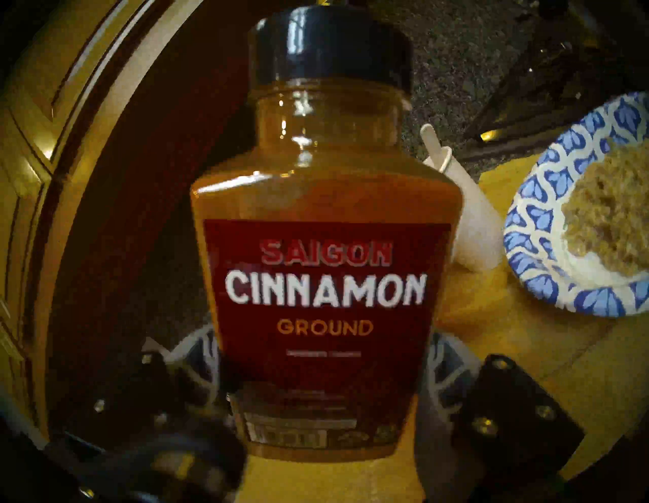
Estimate the true distance between the blue-and-white patterned paper bowl at column 544, row 261 and the Saigon ground cinnamon jar at column 325, row 231. Answer: about 162 millimeters
Does the Saigon ground cinnamon jar or the blue-and-white patterned paper bowl sit farther from the camera? Answer: the blue-and-white patterned paper bowl
How far should the jaws open to grab the Saigon ground cinnamon jar? Answer: about 73 millimeters
